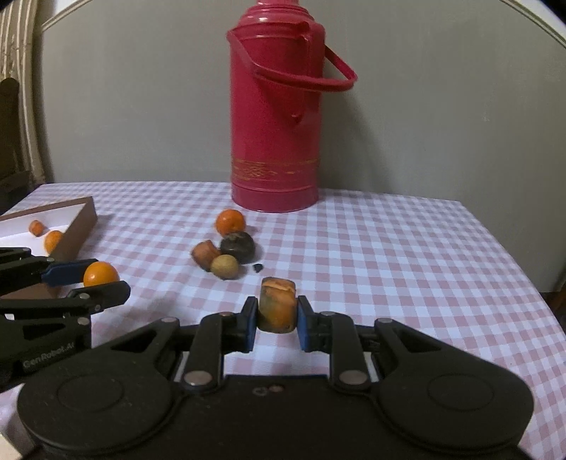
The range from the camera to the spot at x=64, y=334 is 0.092 metres.
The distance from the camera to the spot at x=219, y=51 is 0.416 metres.
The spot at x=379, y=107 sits 0.432 metres from the camera.
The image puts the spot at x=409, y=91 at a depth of 0.402 metres.
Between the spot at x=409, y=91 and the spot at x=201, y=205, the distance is 0.447 metres.
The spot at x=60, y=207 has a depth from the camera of 0.347 metres.
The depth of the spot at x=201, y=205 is 0.434 metres.
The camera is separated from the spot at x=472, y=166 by 0.445 metres.
